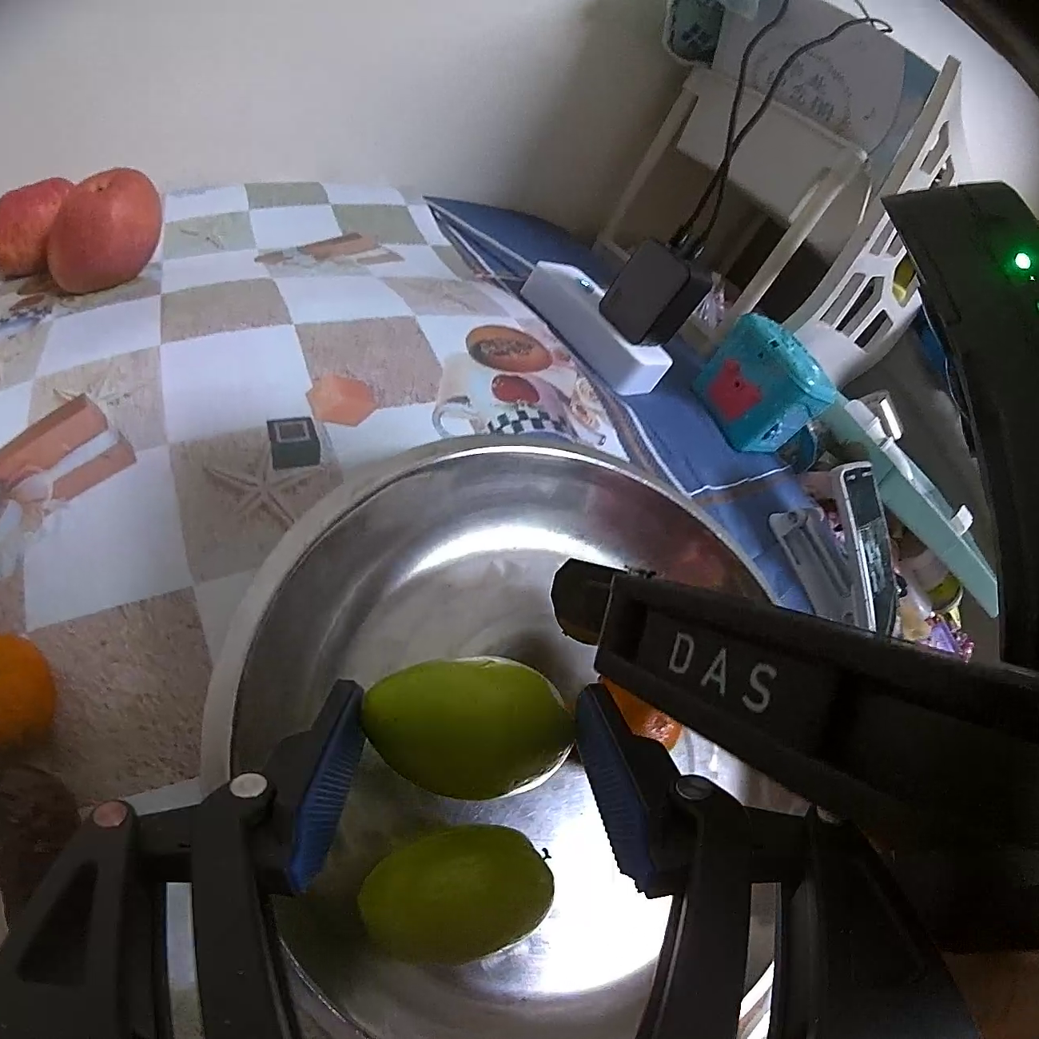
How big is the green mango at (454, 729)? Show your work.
Physical size ≈ 5.1 cm
Edge pixels: (367, 736), (572, 721)
Size in pixels = sqrt((572 - 367)^2 + (736 - 721)^2) = 206 px
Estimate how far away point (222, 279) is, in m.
0.22
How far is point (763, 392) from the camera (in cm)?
28.2
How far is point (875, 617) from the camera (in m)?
0.22
